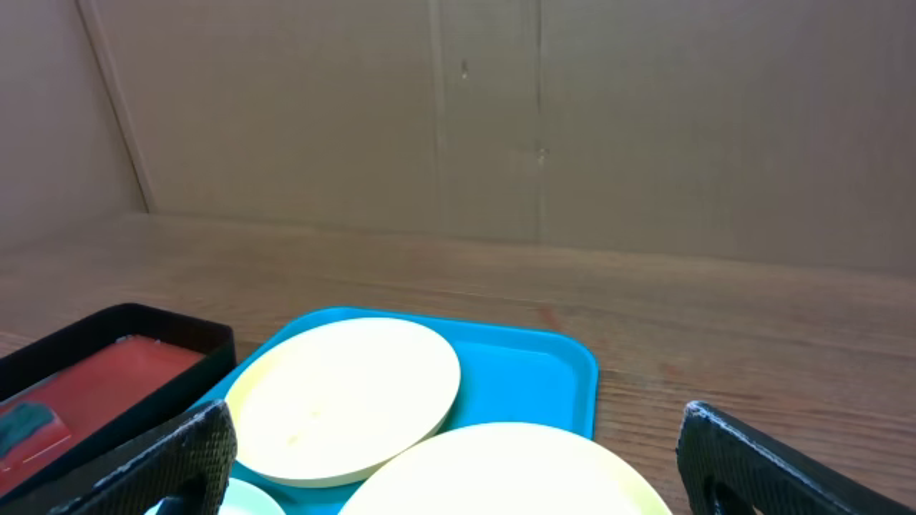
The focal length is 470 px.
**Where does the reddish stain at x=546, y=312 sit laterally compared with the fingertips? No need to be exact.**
Should be 9 centimeters right.

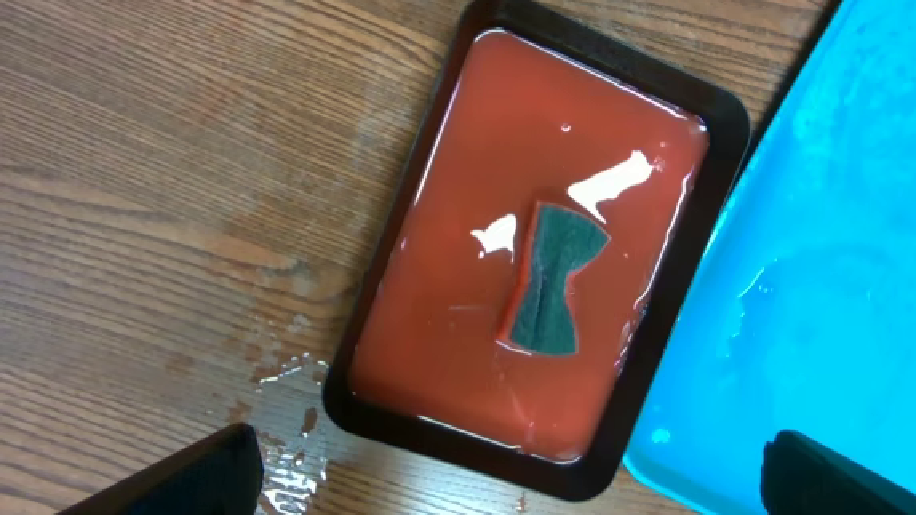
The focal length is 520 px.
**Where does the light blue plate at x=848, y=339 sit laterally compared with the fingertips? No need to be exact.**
Should be 24 centimeters right.

